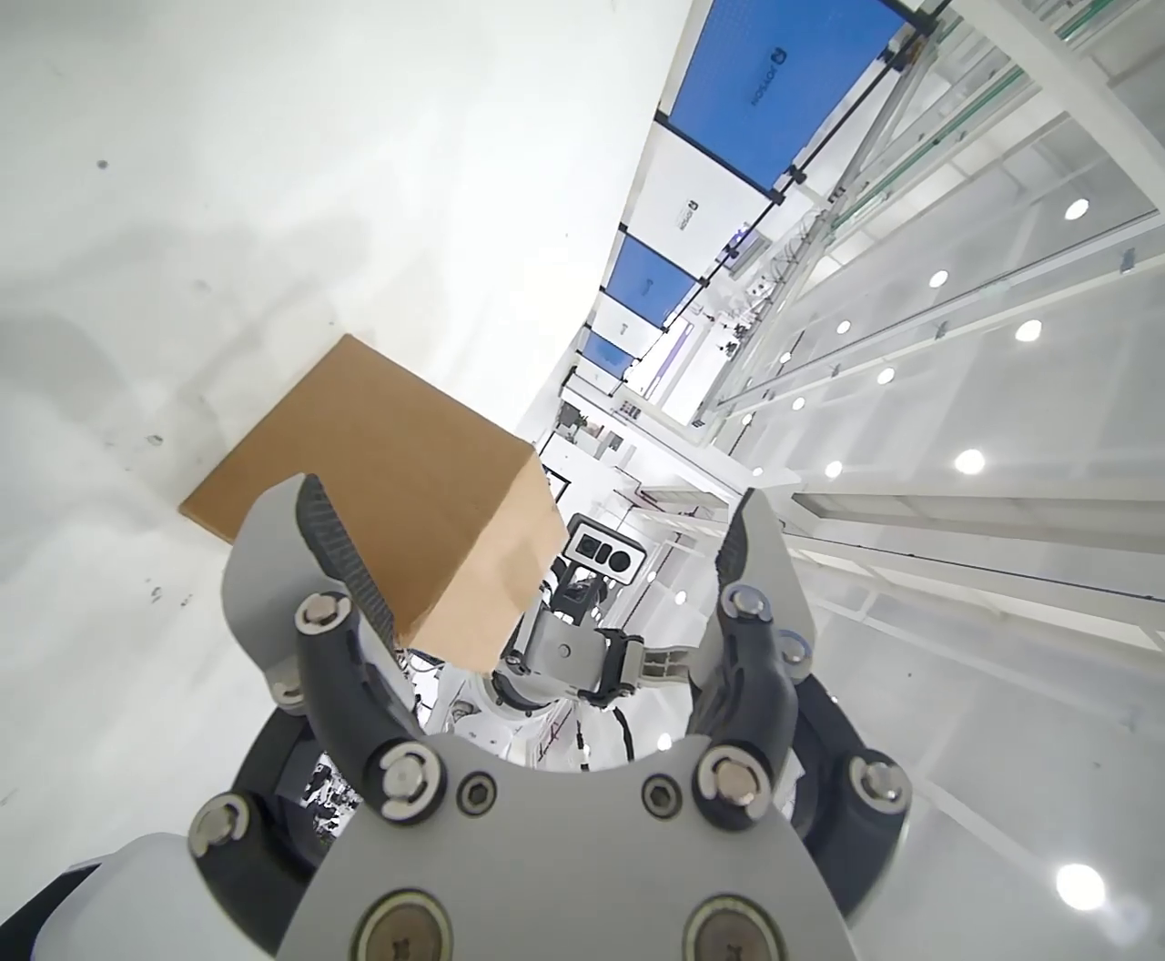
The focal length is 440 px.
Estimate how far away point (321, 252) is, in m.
0.123
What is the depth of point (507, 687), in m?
0.322
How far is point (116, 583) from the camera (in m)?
0.118
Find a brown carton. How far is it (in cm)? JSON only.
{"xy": [447, 509], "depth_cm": 14.7}
